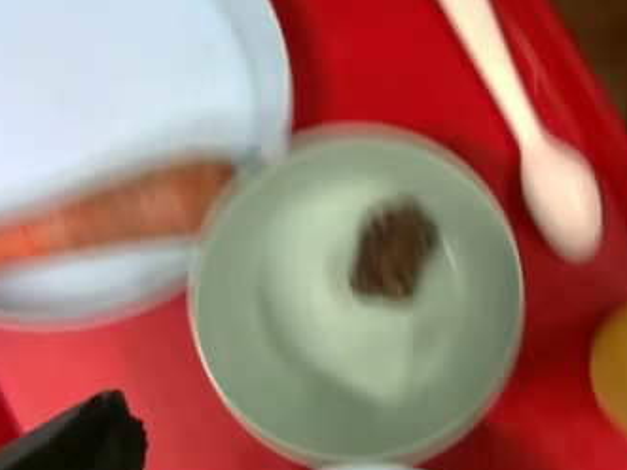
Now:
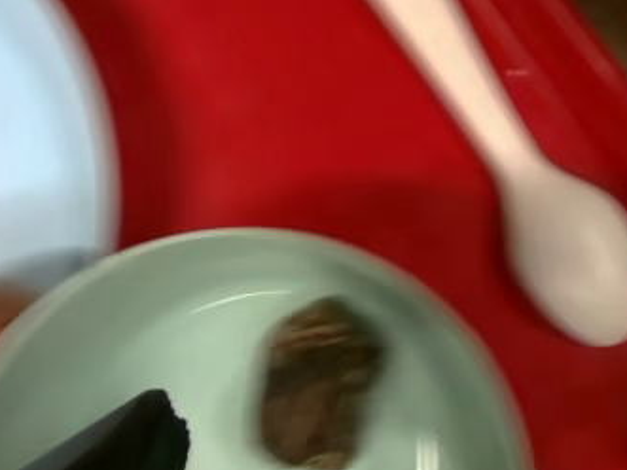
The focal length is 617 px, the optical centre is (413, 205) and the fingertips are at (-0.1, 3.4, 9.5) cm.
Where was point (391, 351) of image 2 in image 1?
[440, 235]
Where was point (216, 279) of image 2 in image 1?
[344, 171]
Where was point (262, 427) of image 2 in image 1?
[356, 275]
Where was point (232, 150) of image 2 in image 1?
[353, 102]
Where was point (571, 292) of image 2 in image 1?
[556, 222]
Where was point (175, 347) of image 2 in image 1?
[309, 216]
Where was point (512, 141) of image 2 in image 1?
[529, 121]
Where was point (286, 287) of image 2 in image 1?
[381, 184]
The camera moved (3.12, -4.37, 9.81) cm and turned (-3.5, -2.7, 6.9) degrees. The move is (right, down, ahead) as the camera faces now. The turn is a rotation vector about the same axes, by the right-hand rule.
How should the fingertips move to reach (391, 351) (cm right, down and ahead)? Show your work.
Same point in image 1: (440, 235)
Lens distortion: small
With the camera's turn undone = (440, 235) rotated by (3.5, 2.7, -6.9) degrees = (470, 192)
Shift in y = 192 − 351 = -159 px
Pixels from centre = 192 − 205 = -13 px
Depth = (focal length × move down − pixels from centre × move ahead) ÷ shift = (617 × (-4.37) − (-13) × 9.81) ÷ (-159) = (-2696.29 − (-127.53)) ÷ (-159) = -2568.76 ÷ (-159) = 16.2 cm
Right of the camera = (x − centre x) × depth ÷ focal length = (391 − 413) × 16.2 ÷ 617 = -0.6 cm
Down from the camera = (y − centre y) × depth ÷ focal length = (351 − 205) × 16.2 ÷ 617 = 3.8 cm
From the fingertips = (right, down, depth) − fingertips = (-0.6, 3.8, 16.2) − (-0.1, 3.4, 9.5) = (-0.5, 0.4, 6.7) cm
Would the fingertips close on that exact spot? no
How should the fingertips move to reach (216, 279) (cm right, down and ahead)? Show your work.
Same point in image 1: (344, 171)
Lens distortion: small
With the camera's turn undone = (344, 171) rotated by (3.5, 2.7, -6.9) degrees = (367, 140)
Shift in x = 367 − 216 = 151 px
Pixels from centre = 367 − 413 = -46 px
Depth = (focal length × move right − pixels from centre × move ahead) ÷ shift = (617 × 3.12 − (-46) × 9.81) ÷ 151 = (1925.04 − (-451.26)) ÷ 151 = 2376.3 ÷ 151 = 15.7 cm
Right of the camera = (x − centre x) × depth ÷ focal length = (216 − 413) × 15.7 ÷ 617 = -5.0 cm
Down from the camera = (y − centre y) × depth ÷ focal length = (279 − 205) × 15.7 ÷ 617 = 1.9 cm
From the fingertips = (right, down, depth) − fingertips = (-5.0, 1.9, 15.7) − (-0.1, 3.4, 9.5) = (-4.9, -1.5, 6.2) cm
Would the fingertips close on that exact spot? no
